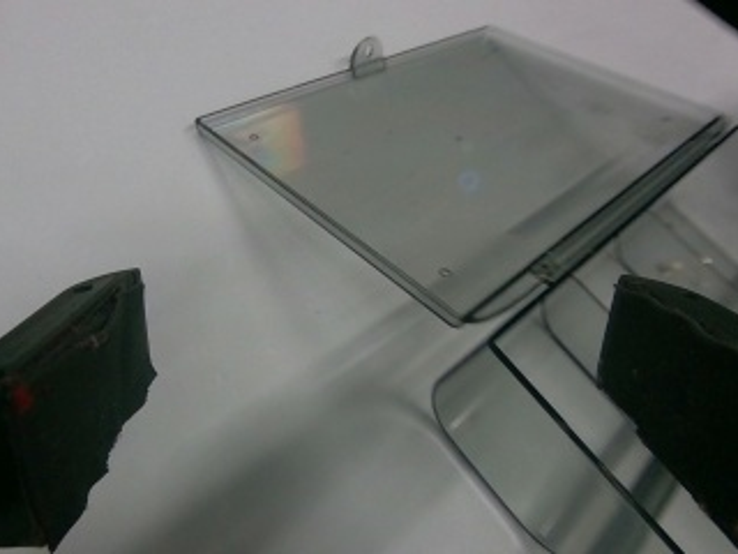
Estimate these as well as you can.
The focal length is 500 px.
Q1. I'm trying to figure out if the spot at (729, 294) or the spot at (395, 402) is closer to the camera. Which? Answer in JSON.
A1. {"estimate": "spot at (395, 402)"}

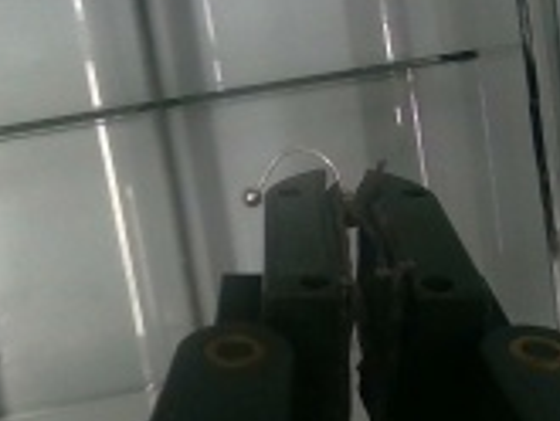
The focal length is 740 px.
Q2. I'm trying to figure out if the spot at (157, 134) or the spot at (554, 205) is closer to the camera. Which? Answer in JSON.
A2. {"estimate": "spot at (554, 205)"}

